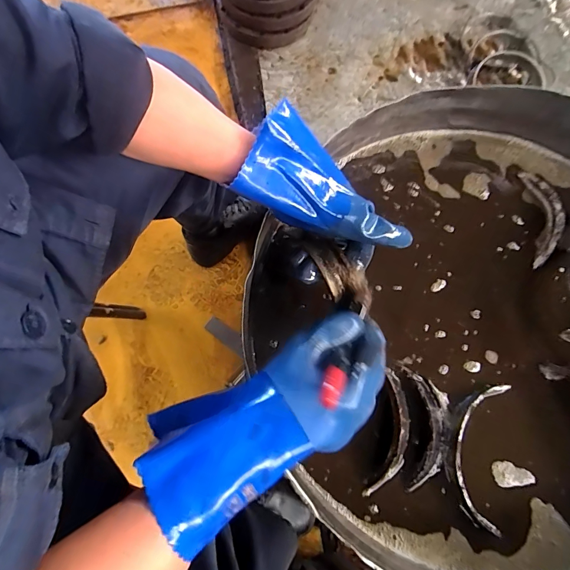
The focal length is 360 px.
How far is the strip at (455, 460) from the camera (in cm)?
41.7
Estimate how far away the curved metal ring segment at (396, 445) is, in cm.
41.6
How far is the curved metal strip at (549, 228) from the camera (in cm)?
49.2
